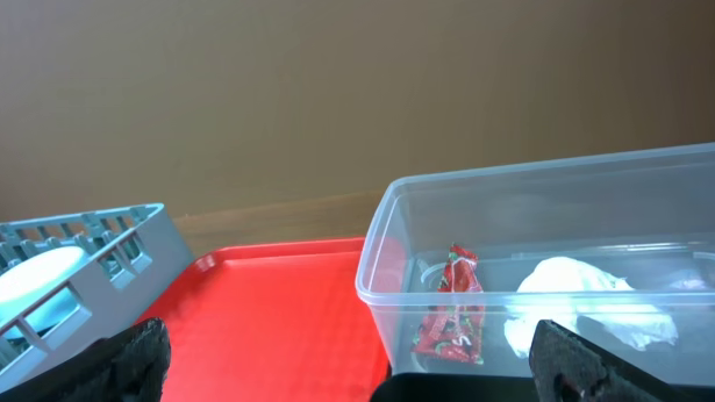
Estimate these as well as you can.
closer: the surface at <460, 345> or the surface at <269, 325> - The surface at <460, 345>
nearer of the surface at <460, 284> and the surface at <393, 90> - The surface at <460, 284>
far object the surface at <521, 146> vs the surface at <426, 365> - The surface at <521, 146>
